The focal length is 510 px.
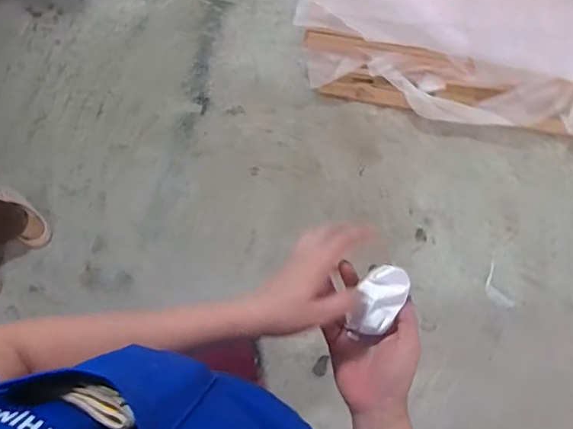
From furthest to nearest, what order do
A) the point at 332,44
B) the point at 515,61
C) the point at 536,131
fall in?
the point at 536,131 > the point at 332,44 > the point at 515,61

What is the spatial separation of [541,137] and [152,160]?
1.189 metres

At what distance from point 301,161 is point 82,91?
74.0 cm

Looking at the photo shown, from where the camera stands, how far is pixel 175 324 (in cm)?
42.1

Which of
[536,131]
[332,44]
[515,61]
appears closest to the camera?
[515,61]

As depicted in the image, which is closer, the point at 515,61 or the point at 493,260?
the point at 515,61

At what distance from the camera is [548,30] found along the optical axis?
1184 millimetres

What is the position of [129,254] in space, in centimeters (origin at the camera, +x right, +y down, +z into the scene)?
(-45.4, 11.6, 145.1)

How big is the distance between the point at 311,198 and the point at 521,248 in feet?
2.062

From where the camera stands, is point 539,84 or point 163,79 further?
point 163,79

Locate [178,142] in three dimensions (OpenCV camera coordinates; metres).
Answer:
(-0.336, -0.222, 1.569)

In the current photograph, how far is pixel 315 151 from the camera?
157.2 cm

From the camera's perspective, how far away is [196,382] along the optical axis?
0.313 m

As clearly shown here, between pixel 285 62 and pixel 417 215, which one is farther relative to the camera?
pixel 285 62

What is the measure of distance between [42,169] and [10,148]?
0.399 ft

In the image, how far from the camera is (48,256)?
55.89 inches

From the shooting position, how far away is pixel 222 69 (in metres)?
1.657

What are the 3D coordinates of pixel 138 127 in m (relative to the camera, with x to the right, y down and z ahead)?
(-0.466, -0.272, 1.585)

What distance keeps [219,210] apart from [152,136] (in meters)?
0.338

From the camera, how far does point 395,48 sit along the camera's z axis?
4.459 ft

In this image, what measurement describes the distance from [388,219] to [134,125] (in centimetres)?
83.7

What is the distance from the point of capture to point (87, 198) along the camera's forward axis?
1491 mm

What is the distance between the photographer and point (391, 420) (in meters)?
0.469
